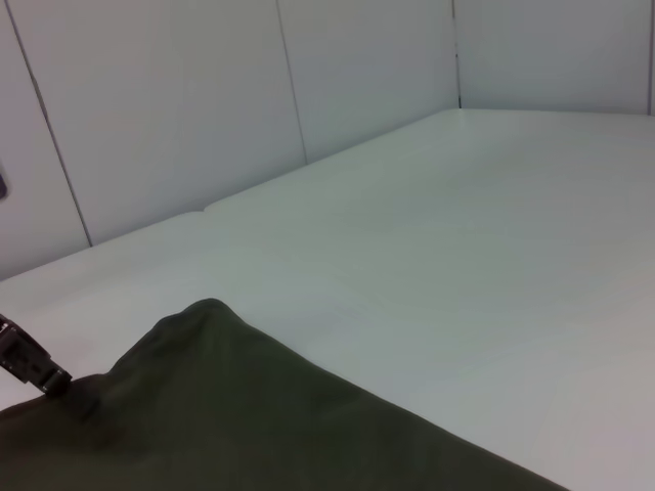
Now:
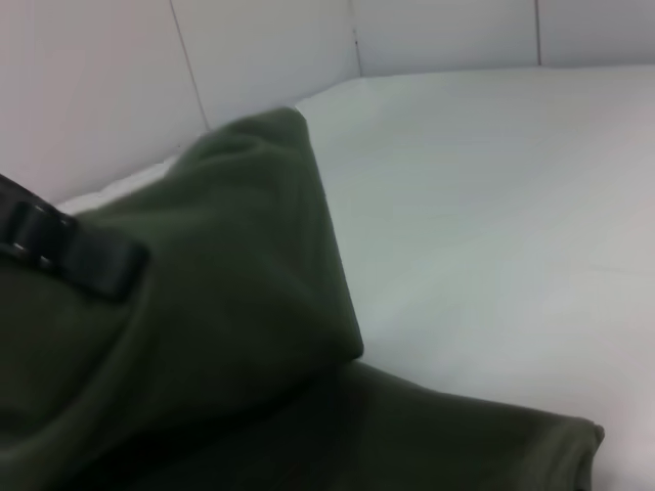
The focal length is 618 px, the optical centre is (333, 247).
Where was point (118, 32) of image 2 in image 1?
[231, 61]
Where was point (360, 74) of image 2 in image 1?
[458, 105]
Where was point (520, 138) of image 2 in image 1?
[624, 198]
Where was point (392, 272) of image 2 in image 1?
[483, 339]
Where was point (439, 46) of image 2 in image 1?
[543, 85]
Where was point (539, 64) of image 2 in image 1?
[648, 114]
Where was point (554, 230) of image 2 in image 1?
out of view
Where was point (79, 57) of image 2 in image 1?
[194, 84]
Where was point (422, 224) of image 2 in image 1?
[516, 287]
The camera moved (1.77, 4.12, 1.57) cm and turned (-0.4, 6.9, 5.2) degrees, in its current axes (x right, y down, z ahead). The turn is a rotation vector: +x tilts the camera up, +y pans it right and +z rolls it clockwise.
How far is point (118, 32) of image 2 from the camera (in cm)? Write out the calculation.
Same point in image 1: (231, 61)
Lens distortion: small
Corrected for the turn = (231, 61) rotated by (0.4, -6.9, -5.2) degrees = (135, 64)
Parallax in y = 64 − 32 = 32 px
Pixels from centre = 64 − 247 = -183 px
Depth = (focal length × move down − pixels from centre × move ahead) / parallax = (618 × 4.12 − (-183) × 1.57) / 32 = (2546.16 − (-287.31)) / 32 = 2833.47 / 32 = 88.5 cm
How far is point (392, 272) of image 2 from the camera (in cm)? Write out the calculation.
Same point in image 1: (483, 339)
Lens distortion: small
Corrected for the turn = (483, 339) rotated by (0.4, -6.9, -5.2) degrees = (413, 322)
Parallax in y = 322 − 272 = 50 px
Pixels from centre = 322 − 247 = 75 px
Depth = (focal length × move down − pixels from centre × move ahead) / parallax = (618 × 4.12 − 75 × 1.57) / 50 = (2546.16 − 117.75) / 50 = 2428.41 / 50 = 48.6 cm
